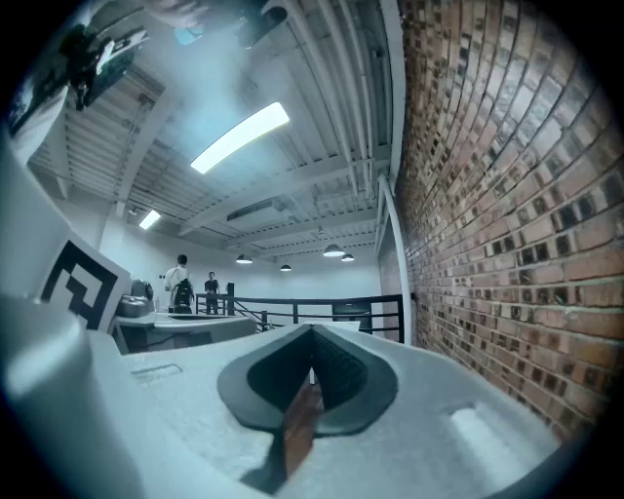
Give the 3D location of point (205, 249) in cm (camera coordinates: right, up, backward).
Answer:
(-360.0, 6.5, -427.2)

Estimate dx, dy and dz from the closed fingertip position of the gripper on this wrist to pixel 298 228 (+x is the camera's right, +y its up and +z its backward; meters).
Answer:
(-0.422, 0.706, -4.145)

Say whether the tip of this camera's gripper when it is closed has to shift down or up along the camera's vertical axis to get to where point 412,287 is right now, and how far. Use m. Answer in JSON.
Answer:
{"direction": "down", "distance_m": 0.416}

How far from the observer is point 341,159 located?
6.497ft

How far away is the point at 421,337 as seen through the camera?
126.3 cm

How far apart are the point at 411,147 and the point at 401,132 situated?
25.4 cm

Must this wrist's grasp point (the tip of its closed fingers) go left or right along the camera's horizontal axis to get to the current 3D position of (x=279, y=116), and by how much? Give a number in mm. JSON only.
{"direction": "left", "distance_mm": 277}

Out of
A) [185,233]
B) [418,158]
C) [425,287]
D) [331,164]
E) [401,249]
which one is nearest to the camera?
[418,158]

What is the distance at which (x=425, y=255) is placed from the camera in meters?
1.21

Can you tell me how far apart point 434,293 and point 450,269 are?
1.214ft

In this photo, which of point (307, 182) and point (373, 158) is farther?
point (307, 182)

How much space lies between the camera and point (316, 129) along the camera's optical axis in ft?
5.19

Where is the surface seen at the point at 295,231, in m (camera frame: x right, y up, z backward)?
(-0.516, 0.569, -4.264)

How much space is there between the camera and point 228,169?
208.7cm

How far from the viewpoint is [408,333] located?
4.378ft

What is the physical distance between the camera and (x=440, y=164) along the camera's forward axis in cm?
70.3

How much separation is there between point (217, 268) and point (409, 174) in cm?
563.8

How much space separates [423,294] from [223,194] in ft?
12.25

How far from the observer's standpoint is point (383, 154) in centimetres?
176.7

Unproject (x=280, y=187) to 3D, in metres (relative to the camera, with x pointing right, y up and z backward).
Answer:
(-0.542, 1.034, -2.268)

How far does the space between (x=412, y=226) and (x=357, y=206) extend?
222.7 centimetres

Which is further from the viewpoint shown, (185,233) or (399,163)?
(185,233)

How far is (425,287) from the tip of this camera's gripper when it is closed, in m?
1.61

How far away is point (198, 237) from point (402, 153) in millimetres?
5442

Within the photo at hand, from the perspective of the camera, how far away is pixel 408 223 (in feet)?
5.29

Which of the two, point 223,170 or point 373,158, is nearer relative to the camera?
point 373,158

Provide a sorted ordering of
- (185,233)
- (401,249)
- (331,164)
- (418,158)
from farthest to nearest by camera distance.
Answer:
(185,233), (331,164), (401,249), (418,158)
